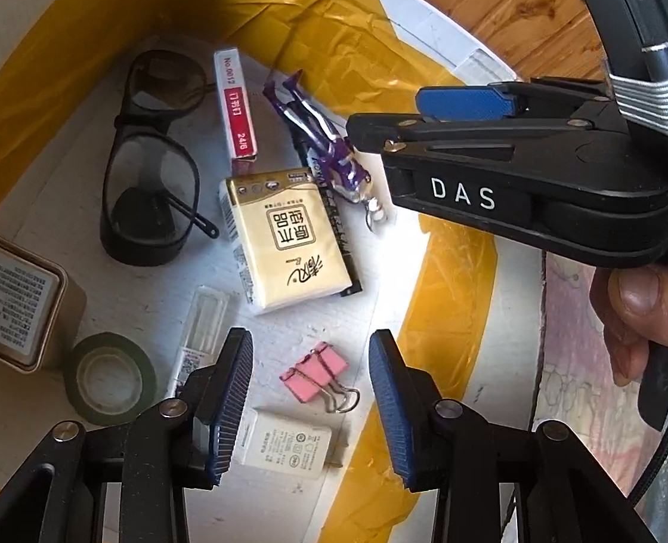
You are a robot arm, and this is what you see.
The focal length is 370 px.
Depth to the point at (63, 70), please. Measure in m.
0.122 metres.

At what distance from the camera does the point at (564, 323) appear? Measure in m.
0.341 metres, roughly.

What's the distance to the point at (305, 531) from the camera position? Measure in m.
It's roughly 0.180 metres from the lens.

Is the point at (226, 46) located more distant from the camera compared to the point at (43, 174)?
yes

